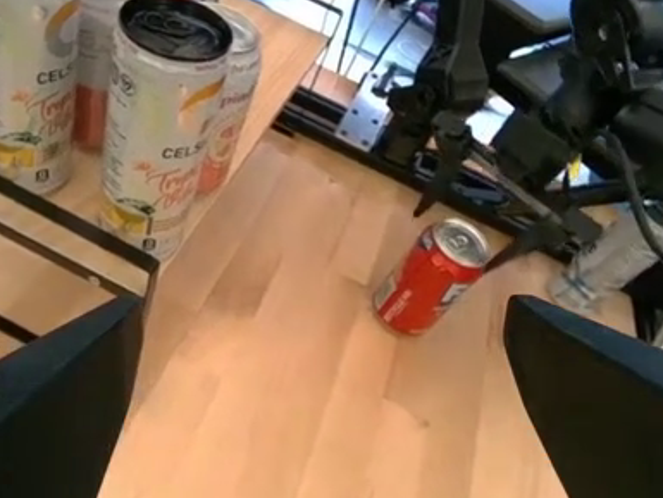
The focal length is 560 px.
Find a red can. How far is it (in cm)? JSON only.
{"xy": [439, 269], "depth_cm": 48.9}
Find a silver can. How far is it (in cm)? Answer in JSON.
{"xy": [245, 61], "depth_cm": 33.4}
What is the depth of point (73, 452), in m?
0.079
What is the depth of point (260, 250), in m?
0.586
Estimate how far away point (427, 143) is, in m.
0.711
